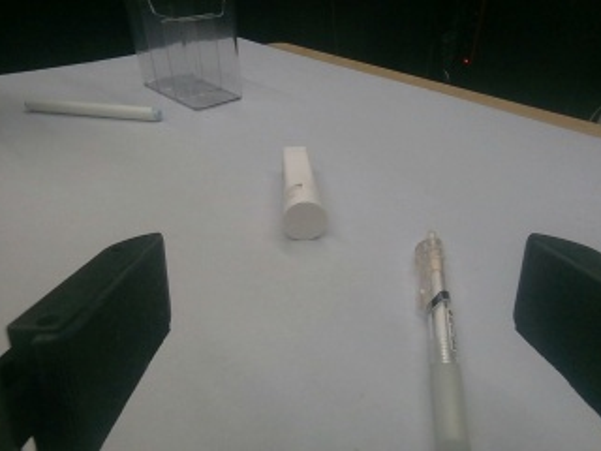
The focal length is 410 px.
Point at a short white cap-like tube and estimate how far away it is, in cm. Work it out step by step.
Pixel: (303, 215)
Endpoints: (284, 193), (316, 193)
Apparent size = 316 - 284 = 32 px
Physical size ≈ 1.9 cm
Distance = focal length · physical size / apparent size = 410 · 1.9 / 32 = 24.3 cm
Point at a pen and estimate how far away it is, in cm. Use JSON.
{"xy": [457, 427], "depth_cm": 14.3}
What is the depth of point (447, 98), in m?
0.456
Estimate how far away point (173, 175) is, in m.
0.307
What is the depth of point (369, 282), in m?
0.214
